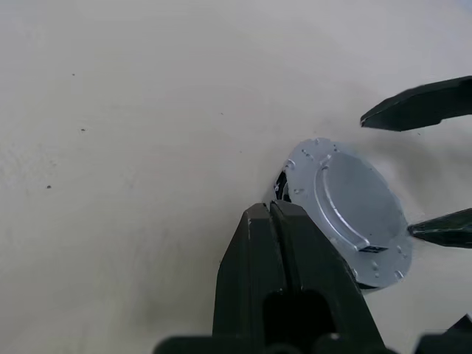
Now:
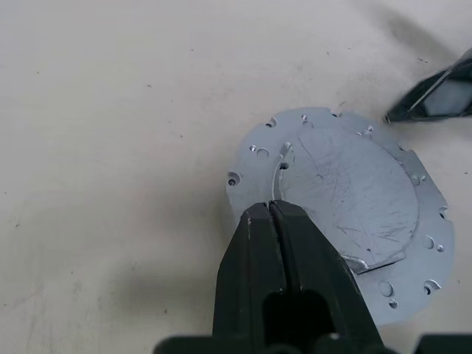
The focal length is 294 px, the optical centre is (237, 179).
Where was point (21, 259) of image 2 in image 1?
[130, 205]
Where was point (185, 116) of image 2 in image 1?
[248, 138]
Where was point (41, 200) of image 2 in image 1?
[146, 171]
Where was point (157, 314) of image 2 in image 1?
[214, 263]
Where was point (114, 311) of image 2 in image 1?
[186, 254]
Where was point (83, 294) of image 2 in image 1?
[167, 238]
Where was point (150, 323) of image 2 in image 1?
[209, 268]
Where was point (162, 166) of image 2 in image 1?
[229, 167]
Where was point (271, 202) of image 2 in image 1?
on the gripper
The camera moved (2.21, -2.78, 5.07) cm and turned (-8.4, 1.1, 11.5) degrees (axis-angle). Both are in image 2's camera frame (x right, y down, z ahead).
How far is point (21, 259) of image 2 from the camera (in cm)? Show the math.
Same point in image 1: (130, 205)
Lens distortion: small
Corrected for the turn = (130, 205) rotated by (8.4, -1.1, -11.5) degrees = (127, 184)
Disparity in x = 127 - 21 = 106 px
Pixels from centre = 127 - 237 = -110 px
Depth = (focal length × move right - pixels from centre × move ahead) / disparity = (294 × 2.21 - (-110) × 5.07) / 106 = (649.74 - (-557.7)) / 106 = 1207.44 / 106 = 11.4 cm
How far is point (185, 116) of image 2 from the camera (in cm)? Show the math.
Same point in image 1: (248, 138)
Lens distortion: small
Corrected for the turn = (248, 138) rotated by (8.4, -1.1, -11.5) degrees = (230, 92)
Disparity in x = 230 - 185 = 45 px
Pixels from centre = 230 - 237 = -7 px
Depth = (focal length × move right - pixels from centre × move ahead) / disparity = (294 × 2.21 - (-7) × 5.07) / 45 = (649.74 - (-35.49)) / 45 = 685.23 / 45 = 15.2 cm
